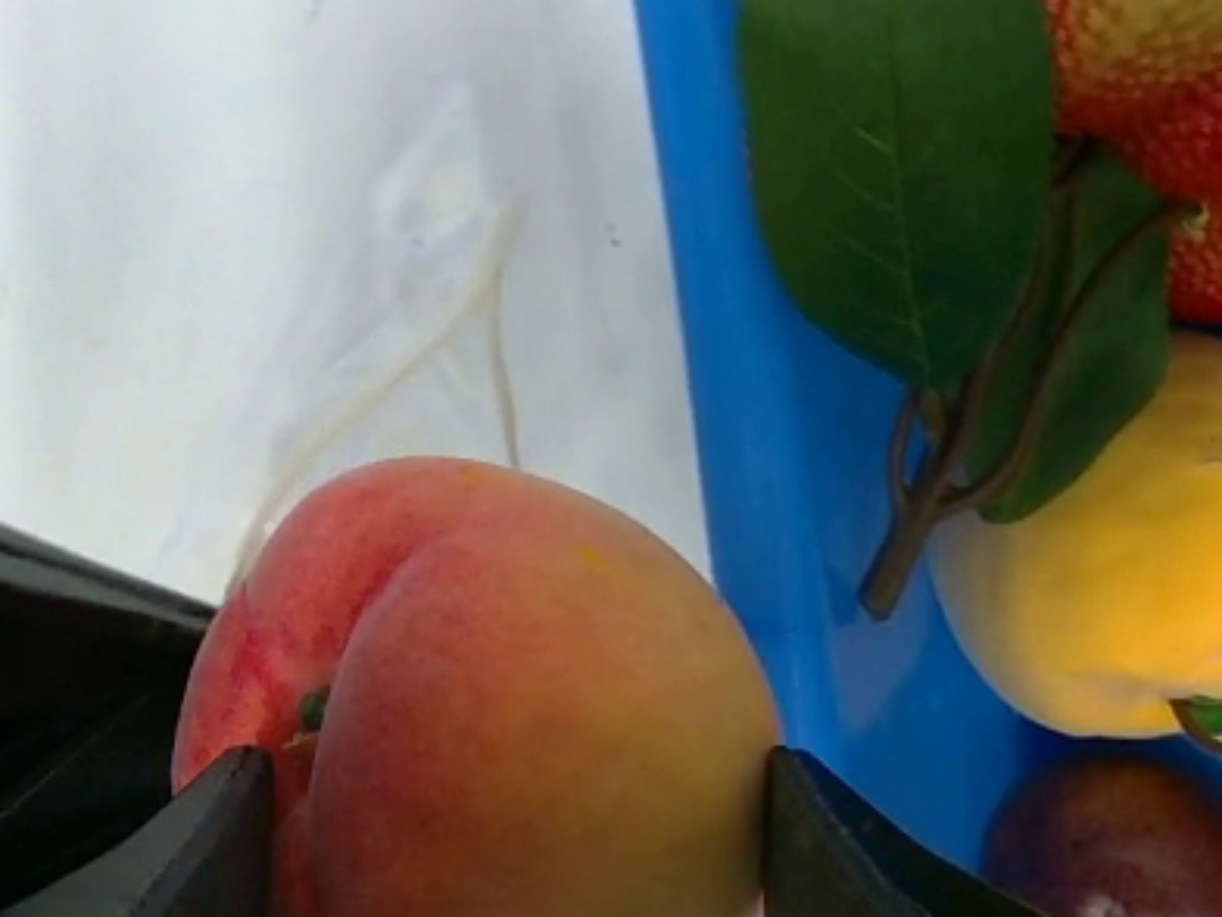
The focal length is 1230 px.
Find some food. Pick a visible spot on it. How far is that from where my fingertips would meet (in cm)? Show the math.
Where the fingertips would meet: at (521, 781), depth ≈ 14.9 cm
Food: at (519, 803), depth ≈ 12.2 cm
Forward = object depth - fingertip depth = 12.2 - 14.9 = -2.7 cm
Right of the fingertips ≈ 0.0 cm
Down from the fingertips ≈ -0.1 cm
Total distance = √(forward² + right² + down²) = √((-2.7)² + 0.0² + (-0.1)²) = 2.7 cm
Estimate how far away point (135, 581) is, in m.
0.178
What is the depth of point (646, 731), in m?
0.127
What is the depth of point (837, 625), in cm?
20.2
